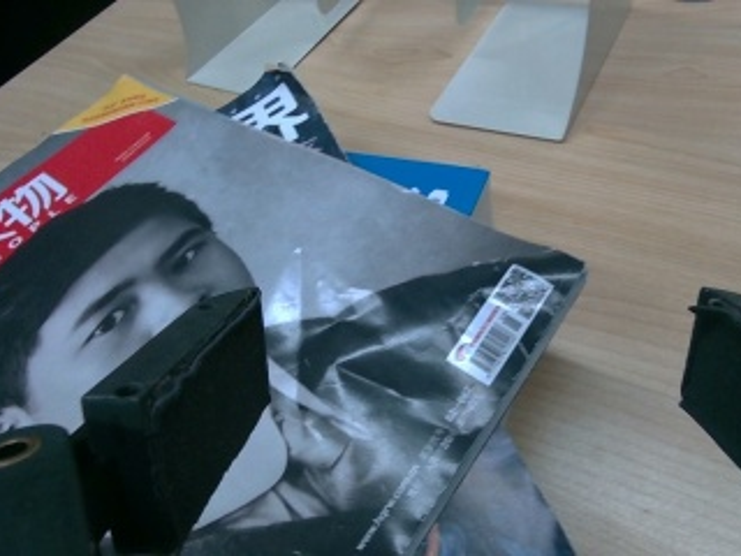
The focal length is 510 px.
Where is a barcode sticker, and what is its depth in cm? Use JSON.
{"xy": [482, 348], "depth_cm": 14.6}
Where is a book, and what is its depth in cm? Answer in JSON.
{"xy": [163, 209], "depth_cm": 20.9}
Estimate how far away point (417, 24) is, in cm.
36.9
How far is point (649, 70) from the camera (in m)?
0.286
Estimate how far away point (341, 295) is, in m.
0.164
